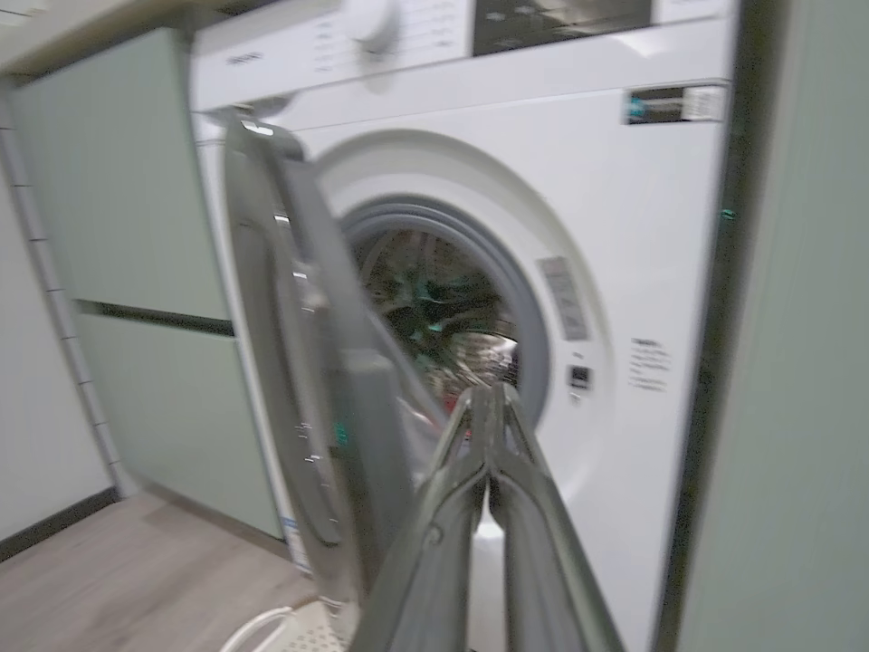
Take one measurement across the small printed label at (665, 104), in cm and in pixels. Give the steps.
Real size ~ 7.4 cm
Opposite edges: (626, 106), (725, 102)
Size in the image = sqrt((725 - 626)**2 + (106 - 102)**2) = 99 px
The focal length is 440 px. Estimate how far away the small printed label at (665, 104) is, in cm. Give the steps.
Distance from the camera = focal length * real size / size in the image = 440 * 7.4 / 99 = 32.9 cm
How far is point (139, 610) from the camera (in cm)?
76.6
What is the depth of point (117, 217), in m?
0.696
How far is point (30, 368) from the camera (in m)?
0.885
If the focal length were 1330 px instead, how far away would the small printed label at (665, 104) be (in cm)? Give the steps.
Distance from the camera = focal length * real size / size in the image = 1330 * 7.4 / 99 = 99.4 cm
